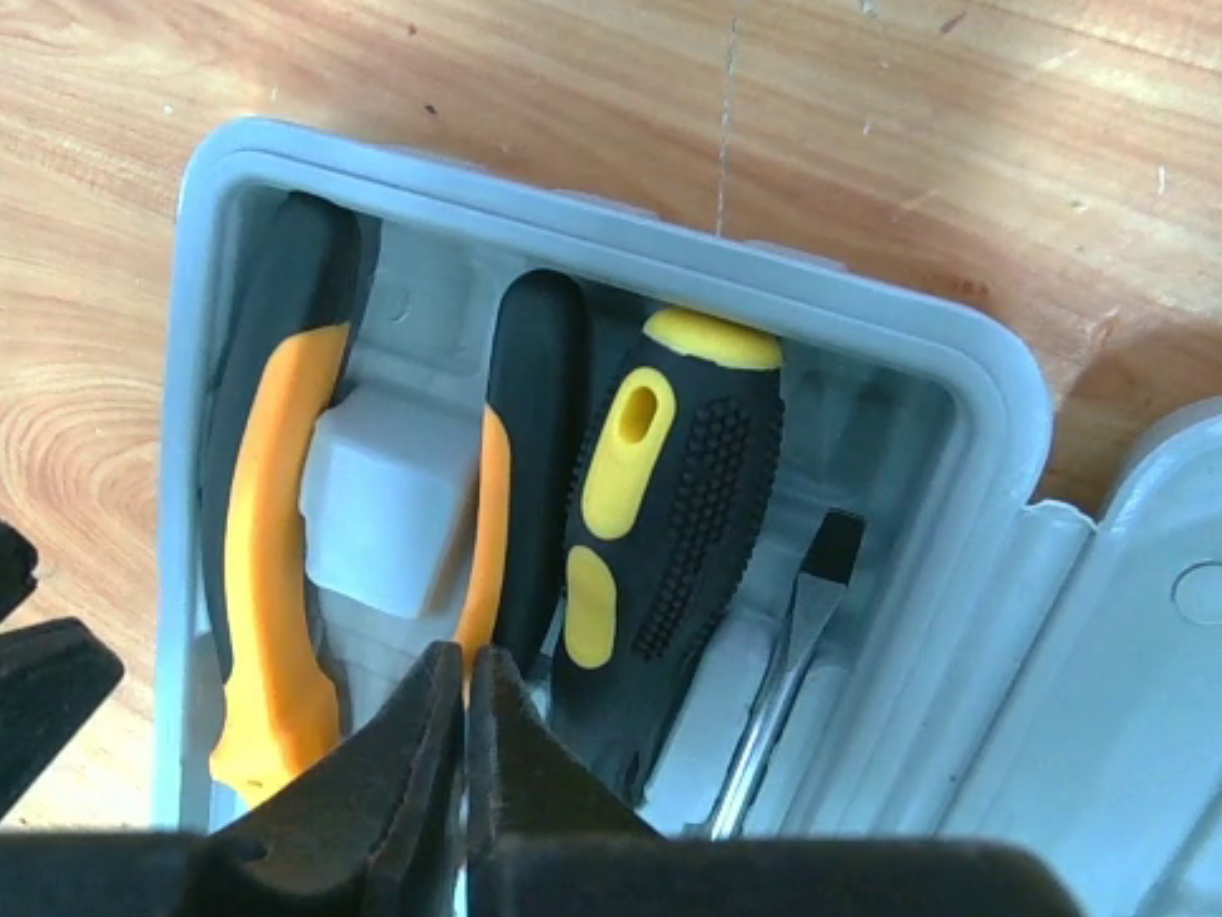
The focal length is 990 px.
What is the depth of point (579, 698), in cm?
14.1
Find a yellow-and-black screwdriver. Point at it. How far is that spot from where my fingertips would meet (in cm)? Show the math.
Where the fingertips would meet: at (470, 671), depth ≈ 14.9 cm
Yellow-and-black screwdriver: at (667, 503), depth ≈ 12.3 cm
Ahead = object depth - fingertip depth = 12.3 - 14.9 = -2.6 cm
Right of the fingertips ≈ 2.6 cm
Down from the fingertips ≈ -2.4 cm
Straight-line distance = √(ahead² + right² + down²) = √((-2.6)² + 2.6² + (-2.4)²) = 4.4 cm
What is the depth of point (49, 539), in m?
0.215
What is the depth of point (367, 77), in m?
0.149
